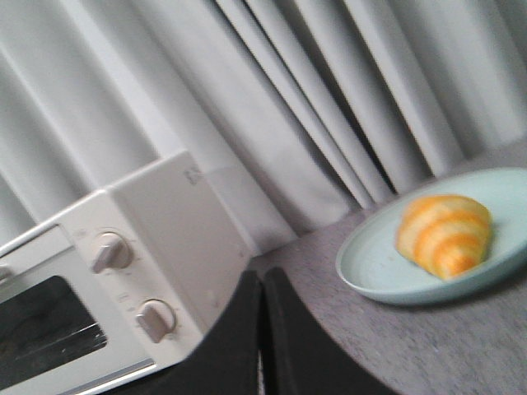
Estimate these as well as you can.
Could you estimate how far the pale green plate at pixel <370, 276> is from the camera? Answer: 40.7 cm
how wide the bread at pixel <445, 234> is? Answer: 8.1 cm
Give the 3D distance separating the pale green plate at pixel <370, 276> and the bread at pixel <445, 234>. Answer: 9.6 cm
